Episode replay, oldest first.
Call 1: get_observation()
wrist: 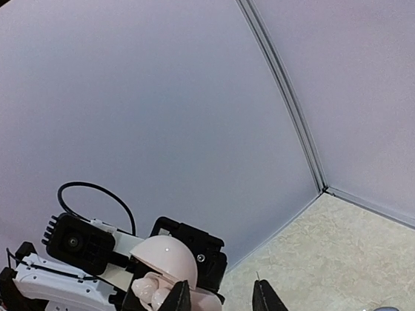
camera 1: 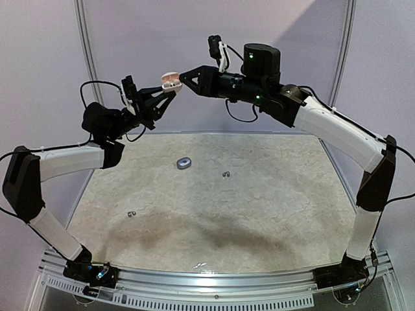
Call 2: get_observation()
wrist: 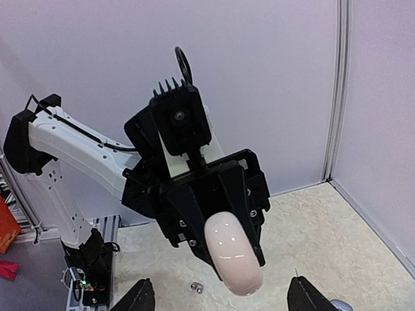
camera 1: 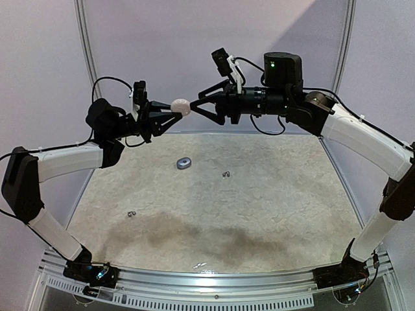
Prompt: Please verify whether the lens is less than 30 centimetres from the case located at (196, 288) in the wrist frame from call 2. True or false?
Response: false

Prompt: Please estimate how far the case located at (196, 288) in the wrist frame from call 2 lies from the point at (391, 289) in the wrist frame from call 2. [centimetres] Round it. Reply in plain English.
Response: Estimated: 46 centimetres.

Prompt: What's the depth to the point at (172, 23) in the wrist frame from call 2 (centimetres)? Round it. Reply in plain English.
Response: Close to 53 centimetres.

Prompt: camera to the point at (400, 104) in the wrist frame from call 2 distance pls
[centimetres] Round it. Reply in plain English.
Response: That's 47 centimetres.

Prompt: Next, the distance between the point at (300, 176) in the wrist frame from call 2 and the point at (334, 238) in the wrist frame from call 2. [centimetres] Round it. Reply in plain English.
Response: Roughly 28 centimetres in a straight line.

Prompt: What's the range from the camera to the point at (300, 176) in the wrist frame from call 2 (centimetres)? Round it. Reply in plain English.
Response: It's 83 centimetres away.

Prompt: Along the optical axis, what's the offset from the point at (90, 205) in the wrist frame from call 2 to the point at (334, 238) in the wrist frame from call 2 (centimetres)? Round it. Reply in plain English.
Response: -14 centimetres.

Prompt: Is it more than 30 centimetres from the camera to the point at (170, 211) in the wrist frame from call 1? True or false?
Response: true

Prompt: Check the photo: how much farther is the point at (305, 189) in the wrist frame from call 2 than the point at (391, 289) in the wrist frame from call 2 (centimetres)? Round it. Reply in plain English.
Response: Something like 36 centimetres.

